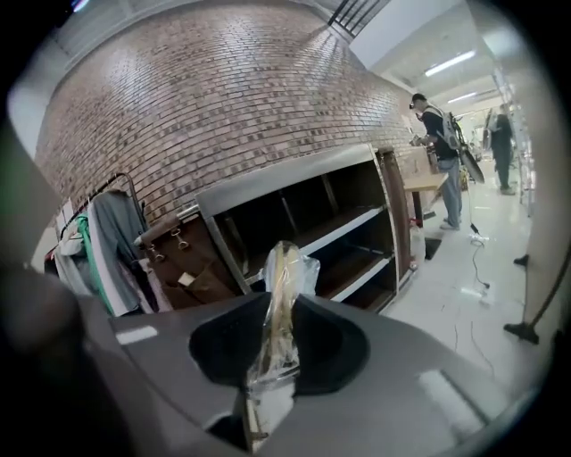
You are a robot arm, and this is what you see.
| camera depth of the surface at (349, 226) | 55 centimetres. |
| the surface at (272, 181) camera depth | 40 centimetres. |
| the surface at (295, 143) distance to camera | 96 centimetres. |
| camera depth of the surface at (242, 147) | 84 centimetres. |
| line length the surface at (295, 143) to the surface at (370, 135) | 105 centimetres. |
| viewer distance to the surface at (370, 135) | 124 centimetres. |
